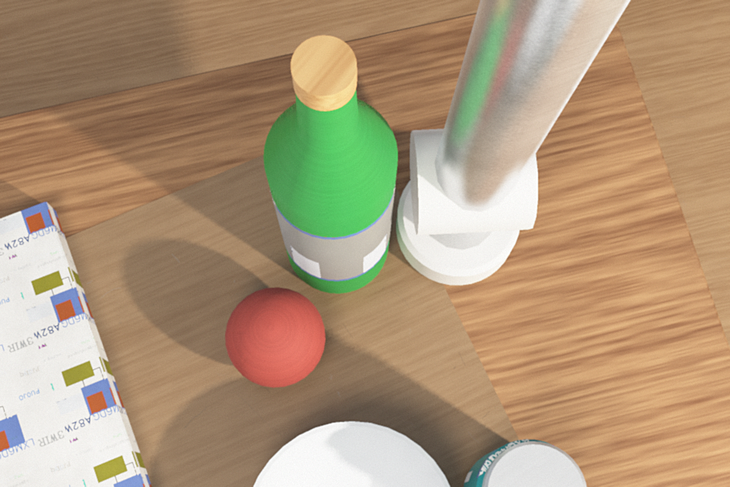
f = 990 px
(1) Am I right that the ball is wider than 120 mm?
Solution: no
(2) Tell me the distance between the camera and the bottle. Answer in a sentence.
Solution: It's 522 mm away.
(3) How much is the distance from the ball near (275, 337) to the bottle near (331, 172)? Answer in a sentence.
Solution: My estimate is 169 mm.
